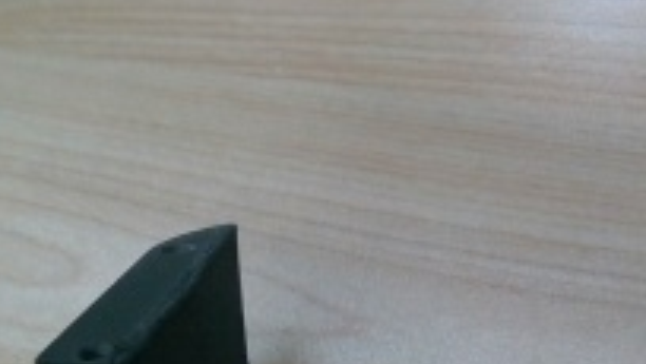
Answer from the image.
From the lens, the surface at (96,17) is about 16.4cm away.
From the lens, the surface at (375,197) is about 12.3cm away.
From the lens, the surface at (609,83) is about 12.8cm away.
From the lens, the surface at (289,226) is about 12.3cm away.
